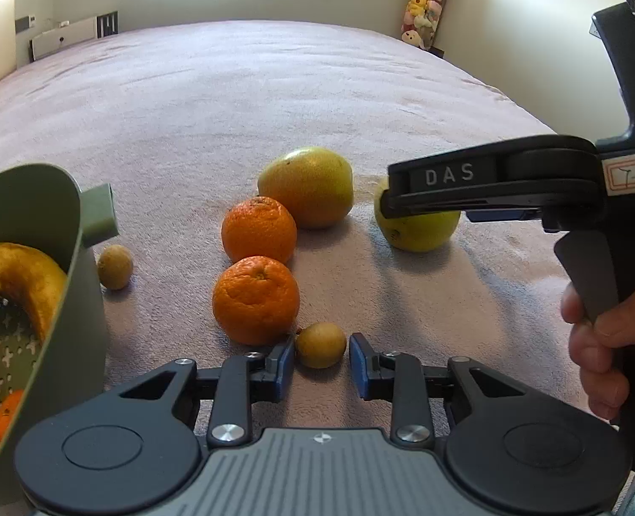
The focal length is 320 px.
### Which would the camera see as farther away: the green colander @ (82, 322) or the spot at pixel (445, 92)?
The spot at pixel (445, 92).

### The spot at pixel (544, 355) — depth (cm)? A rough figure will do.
Approximately 18 cm.

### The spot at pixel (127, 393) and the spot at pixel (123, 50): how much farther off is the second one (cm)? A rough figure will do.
Approximately 60 cm.

